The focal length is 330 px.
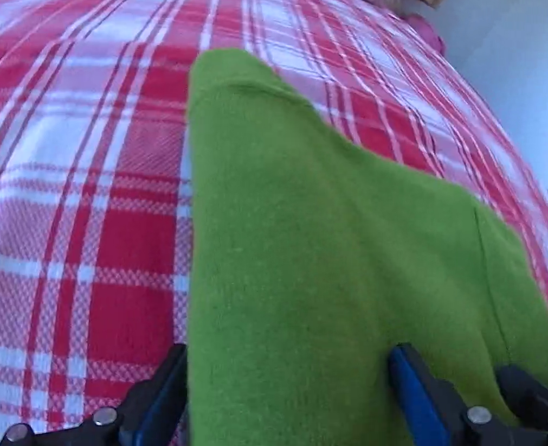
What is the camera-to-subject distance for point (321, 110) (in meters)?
0.242

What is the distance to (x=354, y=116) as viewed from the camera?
0.846 feet

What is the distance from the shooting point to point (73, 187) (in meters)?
0.129

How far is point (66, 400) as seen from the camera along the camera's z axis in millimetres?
79

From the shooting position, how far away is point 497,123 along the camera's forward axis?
1.779ft

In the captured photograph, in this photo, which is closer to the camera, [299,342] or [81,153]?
[299,342]

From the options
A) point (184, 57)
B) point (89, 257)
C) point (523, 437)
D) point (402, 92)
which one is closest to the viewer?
point (523, 437)

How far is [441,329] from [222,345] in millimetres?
87

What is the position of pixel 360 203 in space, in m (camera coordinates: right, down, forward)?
(0.037, -0.009, 0.139)

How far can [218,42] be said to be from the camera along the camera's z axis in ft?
0.857

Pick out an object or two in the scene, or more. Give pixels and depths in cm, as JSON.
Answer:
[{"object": "green garment", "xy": [327, 300], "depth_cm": 9.2}, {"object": "bed", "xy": [29, 230], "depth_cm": 10.9}]

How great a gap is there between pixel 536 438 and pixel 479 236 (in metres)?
0.115

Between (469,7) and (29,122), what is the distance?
6.417ft

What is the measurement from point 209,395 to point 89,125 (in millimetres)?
151

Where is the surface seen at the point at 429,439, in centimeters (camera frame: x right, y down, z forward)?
(3.9, 5.3, 6.3)

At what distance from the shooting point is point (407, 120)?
0.994 feet

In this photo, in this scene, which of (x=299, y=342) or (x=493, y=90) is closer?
(x=299, y=342)

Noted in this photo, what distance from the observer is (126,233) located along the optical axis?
0.409 ft
